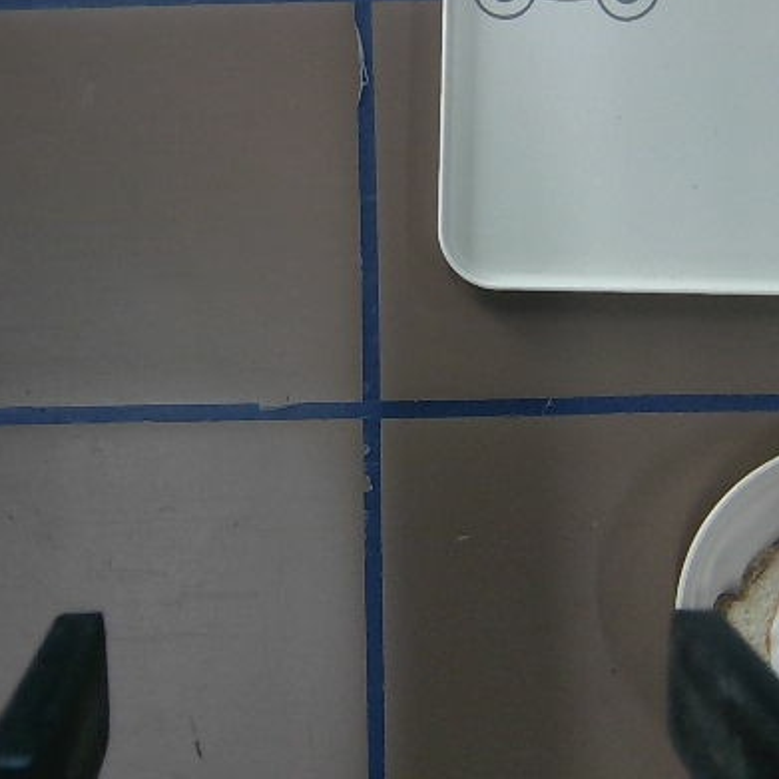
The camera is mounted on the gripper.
Question: If you want to line up with the plate @ (690, 100), is it a left or a right move?
Answer: Right.

Question: tcp to the plate @ (690, 100) along the approach axis, how far
Answer: 0.379 m.

